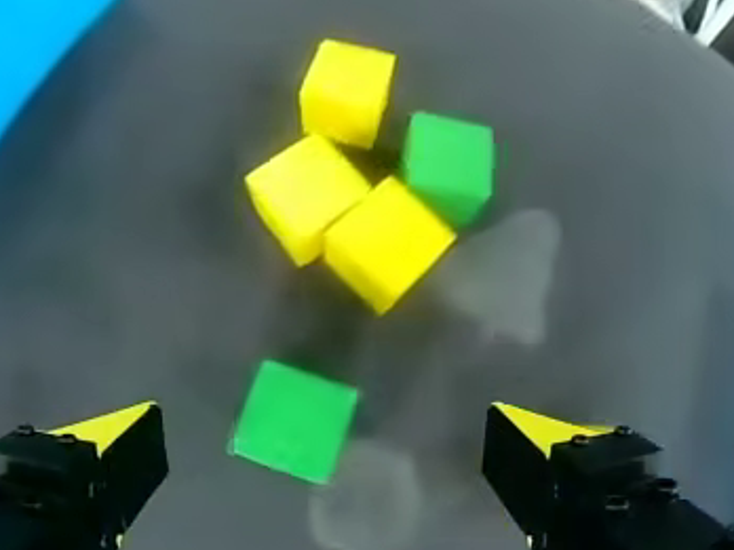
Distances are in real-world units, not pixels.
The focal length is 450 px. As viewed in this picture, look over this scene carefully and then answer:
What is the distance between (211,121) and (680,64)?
287 millimetres

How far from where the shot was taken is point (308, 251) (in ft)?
0.494

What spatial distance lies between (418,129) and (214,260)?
88 millimetres

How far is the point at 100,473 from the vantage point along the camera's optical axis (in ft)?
0.223

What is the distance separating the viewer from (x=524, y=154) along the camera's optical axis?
18.2 centimetres

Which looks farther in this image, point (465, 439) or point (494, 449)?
point (465, 439)

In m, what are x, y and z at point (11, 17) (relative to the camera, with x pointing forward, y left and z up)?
(0.133, 0.166, 0.120)

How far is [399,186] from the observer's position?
0.467 feet

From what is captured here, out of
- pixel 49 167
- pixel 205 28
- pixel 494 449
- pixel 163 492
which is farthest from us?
pixel 205 28

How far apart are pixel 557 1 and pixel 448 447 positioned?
0.255 metres

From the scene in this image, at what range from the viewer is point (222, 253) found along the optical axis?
0.161 metres

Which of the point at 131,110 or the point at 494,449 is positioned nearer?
the point at 494,449

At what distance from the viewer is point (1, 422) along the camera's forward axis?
0.433 feet

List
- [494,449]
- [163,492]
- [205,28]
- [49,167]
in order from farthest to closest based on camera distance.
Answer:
1. [205,28]
2. [49,167]
3. [163,492]
4. [494,449]

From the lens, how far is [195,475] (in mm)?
138

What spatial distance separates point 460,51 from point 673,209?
133mm

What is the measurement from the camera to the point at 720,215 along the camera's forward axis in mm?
185

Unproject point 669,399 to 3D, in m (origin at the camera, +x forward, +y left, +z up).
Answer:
(0.157, -0.133, -0.055)

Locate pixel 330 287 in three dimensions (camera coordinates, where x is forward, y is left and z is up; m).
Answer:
(0.160, 0.013, -0.005)

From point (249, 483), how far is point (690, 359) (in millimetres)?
192

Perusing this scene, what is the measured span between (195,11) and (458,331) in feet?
0.676

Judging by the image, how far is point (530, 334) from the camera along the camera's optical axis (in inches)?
6.33

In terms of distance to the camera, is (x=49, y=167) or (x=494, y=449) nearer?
(x=494, y=449)
